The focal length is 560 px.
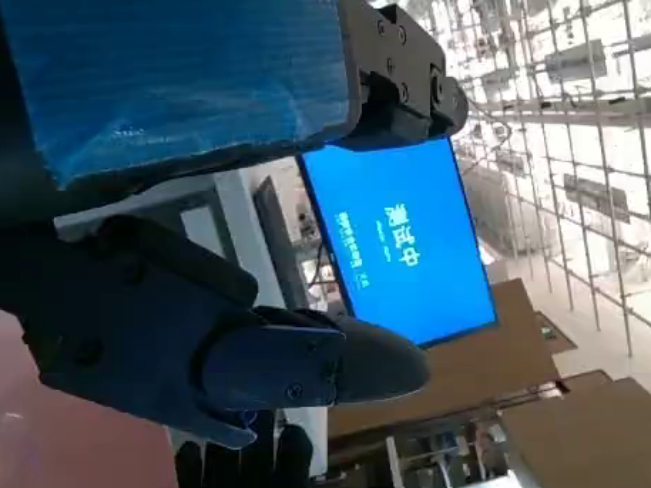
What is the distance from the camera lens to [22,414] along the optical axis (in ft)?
0.96

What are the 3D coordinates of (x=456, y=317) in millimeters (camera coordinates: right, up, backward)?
(314, -177, -1322)

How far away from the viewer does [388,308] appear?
1.32 metres

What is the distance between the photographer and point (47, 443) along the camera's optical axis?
0.30m

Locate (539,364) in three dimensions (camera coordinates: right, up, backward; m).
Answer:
(1.395, -0.791, -3.565)

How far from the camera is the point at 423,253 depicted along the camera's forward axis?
1.30 meters

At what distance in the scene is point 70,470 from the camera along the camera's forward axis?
0.31m

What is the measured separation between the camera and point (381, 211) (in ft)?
4.20

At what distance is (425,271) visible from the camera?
130.5cm

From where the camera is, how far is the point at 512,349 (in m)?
3.66

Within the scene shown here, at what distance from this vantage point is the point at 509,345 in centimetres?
368.6

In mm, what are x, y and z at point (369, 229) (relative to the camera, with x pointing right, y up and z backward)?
(103, 33, -1286)
